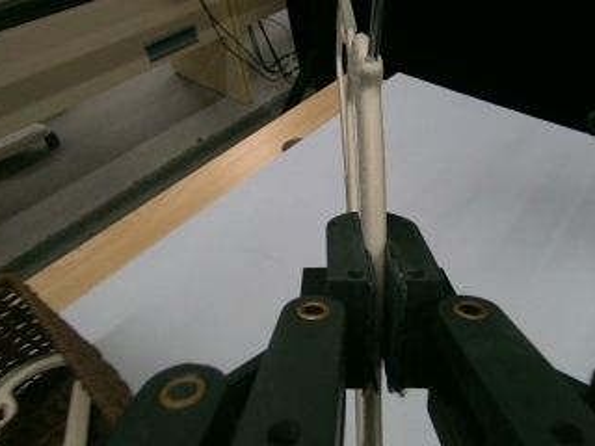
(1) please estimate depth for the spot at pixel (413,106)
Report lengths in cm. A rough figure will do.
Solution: About 63 cm
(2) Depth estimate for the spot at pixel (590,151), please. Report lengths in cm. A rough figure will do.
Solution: About 52 cm
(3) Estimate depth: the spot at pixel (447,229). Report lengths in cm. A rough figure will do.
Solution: About 45 cm
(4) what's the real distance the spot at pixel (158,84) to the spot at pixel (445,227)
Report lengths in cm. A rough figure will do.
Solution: About 196 cm
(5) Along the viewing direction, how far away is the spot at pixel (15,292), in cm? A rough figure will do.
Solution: About 33 cm
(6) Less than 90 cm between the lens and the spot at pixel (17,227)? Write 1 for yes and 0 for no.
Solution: 0
